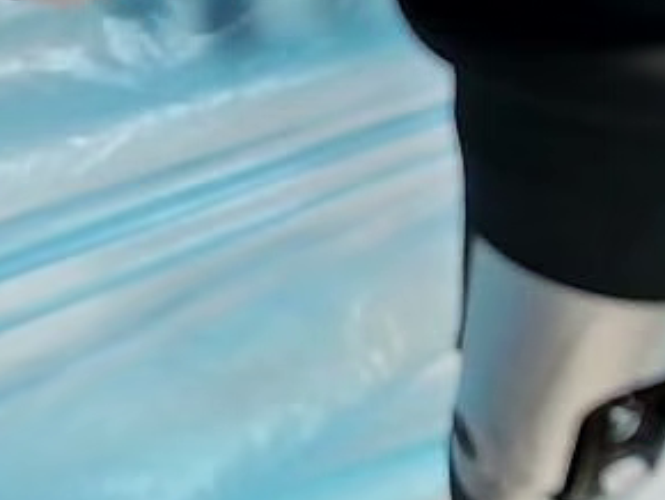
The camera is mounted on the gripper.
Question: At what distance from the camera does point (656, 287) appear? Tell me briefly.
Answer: Around 5.8 cm.

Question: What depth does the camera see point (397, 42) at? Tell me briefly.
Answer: Depth: 12.8 cm.

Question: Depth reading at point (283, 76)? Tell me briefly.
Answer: 12.9 cm from the camera.

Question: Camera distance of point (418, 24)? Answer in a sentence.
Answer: It's roughly 6.6 cm from the lens.

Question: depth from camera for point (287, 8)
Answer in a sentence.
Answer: The camera is 11.9 cm from point (287, 8).

